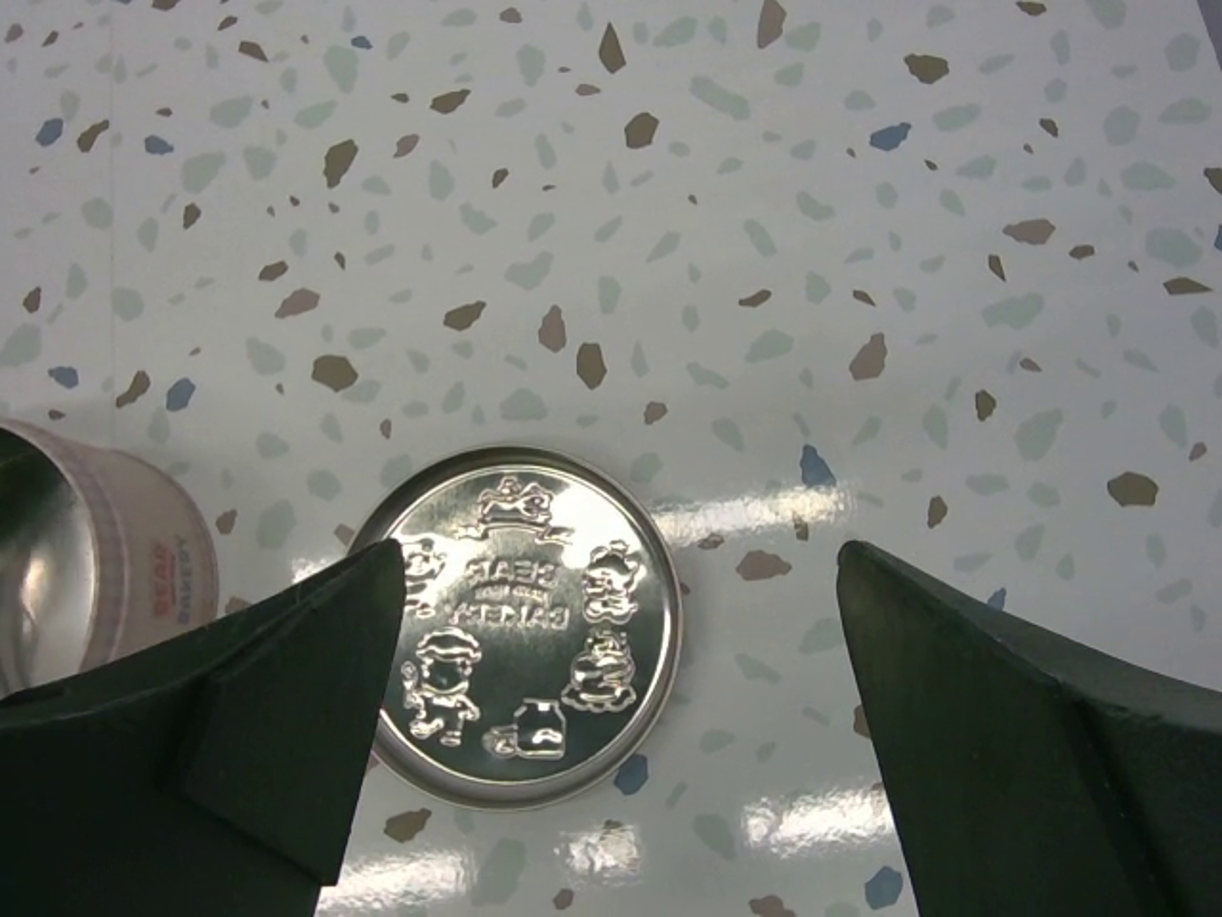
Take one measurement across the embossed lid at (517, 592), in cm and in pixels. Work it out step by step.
True span ≈ 13.9 cm
Endpoints: (501, 447), (542, 804)
Span in the image = √((542 − 501)² + (804 − 447)²) = 359 px
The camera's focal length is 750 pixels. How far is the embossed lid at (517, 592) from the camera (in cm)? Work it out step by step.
Distance from the camera = focal length × true span ÷ span in the image = 750 × 13.9 ÷ 359 = 29.0 cm
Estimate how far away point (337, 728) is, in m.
0.114
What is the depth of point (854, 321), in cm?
31.4
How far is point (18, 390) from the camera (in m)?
0.335
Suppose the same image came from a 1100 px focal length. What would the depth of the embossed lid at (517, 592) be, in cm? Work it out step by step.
Distance from the camera = focal length × true span ÷ span in the image = 1100 × 13.9 ÷ 359 = 42.6 cm
